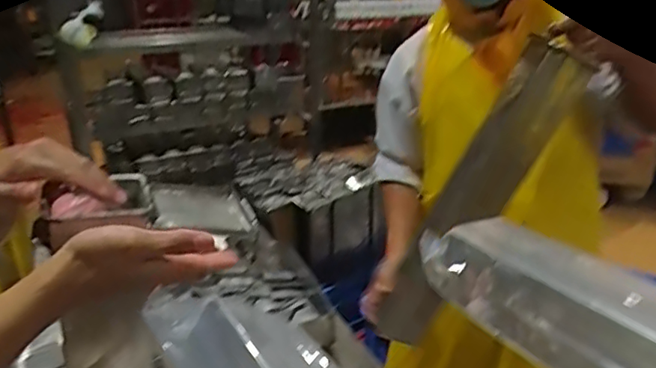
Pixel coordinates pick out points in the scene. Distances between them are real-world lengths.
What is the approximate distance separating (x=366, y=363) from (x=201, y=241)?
83.1 cm

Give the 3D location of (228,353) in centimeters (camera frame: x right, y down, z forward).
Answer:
(-7.4, 12.5, 41.7)

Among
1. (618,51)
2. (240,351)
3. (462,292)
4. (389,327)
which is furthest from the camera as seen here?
(389,327)

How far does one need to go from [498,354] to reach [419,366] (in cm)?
21.6

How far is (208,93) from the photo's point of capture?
247.0 cm

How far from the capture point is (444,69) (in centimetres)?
116.8

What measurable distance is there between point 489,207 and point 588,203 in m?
0.275

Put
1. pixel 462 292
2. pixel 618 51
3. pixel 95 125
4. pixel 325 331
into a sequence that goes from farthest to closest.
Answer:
pixel 95 125 → pixel 325 331 → pixel 618 51 → pixel 462 292

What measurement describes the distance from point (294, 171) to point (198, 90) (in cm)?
59.4

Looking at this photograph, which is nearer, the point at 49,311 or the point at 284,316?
the point at 49,311

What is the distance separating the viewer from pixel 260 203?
1.956 metres

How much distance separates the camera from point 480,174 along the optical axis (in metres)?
1.028

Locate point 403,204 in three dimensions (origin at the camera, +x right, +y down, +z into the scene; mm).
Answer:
(172, 47, 1294)

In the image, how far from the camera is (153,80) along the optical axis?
233.7cm

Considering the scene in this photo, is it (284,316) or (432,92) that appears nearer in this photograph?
(432,92)

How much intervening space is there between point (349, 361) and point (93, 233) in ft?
2.811

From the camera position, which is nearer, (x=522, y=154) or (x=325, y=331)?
(x=522, y=154)

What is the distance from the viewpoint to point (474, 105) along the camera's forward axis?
1.187 m

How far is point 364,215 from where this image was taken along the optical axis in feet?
7.004

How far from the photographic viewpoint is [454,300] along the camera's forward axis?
58.5 cm

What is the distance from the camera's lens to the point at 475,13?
1110 mm

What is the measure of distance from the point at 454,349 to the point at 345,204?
2.649ft

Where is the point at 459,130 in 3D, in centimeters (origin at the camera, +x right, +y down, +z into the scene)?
(27.9, -11.4, 120.1)
